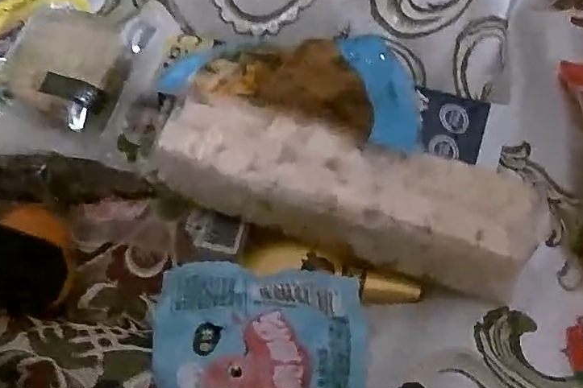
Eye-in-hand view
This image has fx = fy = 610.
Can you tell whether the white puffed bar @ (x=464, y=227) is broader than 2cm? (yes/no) Yes
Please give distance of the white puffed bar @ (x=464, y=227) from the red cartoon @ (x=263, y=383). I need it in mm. Approx. 79mm
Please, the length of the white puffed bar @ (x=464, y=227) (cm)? Approx. 12.8cm
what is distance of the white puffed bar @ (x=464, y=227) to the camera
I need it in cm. Approx. 18.1cm
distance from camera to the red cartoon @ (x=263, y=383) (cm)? Approx. 16.3cm
